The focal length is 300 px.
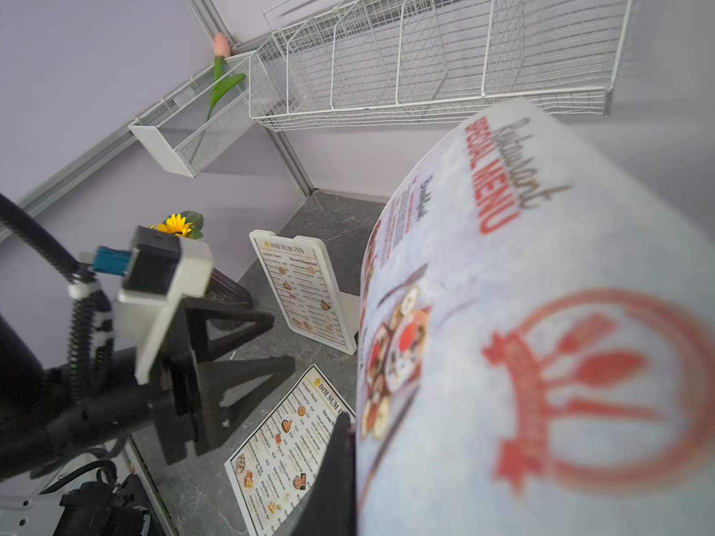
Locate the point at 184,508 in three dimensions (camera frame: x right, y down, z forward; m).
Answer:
(-0.278, 0.358, 0.488)

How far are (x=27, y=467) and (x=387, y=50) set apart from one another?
1.994ft

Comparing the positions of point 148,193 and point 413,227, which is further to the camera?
point 148,193

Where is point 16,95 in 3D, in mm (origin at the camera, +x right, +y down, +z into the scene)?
(-564, -265, 480)

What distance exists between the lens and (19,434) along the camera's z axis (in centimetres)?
17.1

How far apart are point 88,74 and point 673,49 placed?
0.87m

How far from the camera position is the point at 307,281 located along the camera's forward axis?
48.4cm

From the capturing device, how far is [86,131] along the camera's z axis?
21.73 inches

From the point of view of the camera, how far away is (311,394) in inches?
20.50

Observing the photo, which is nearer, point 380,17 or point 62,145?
point 380,17

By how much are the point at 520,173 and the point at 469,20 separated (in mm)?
470

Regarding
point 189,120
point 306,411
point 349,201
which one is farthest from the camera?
point 349,201

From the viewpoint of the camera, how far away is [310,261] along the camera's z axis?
451 millimetres

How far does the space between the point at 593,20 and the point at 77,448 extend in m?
0.61

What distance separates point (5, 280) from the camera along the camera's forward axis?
1.707ft

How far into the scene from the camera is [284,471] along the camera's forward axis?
0.46m

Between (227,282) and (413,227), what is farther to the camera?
(227,282)

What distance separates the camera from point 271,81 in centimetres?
65.0

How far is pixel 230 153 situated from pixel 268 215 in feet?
0.61

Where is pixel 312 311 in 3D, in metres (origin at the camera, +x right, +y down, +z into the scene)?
(-0.078, 0.069, 0.528)

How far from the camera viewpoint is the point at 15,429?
0.17 meters

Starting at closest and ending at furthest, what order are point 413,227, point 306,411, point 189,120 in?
1. point 413,227
2. point 306,411
3. point 189,120

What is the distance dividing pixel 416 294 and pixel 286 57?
0.68 metres
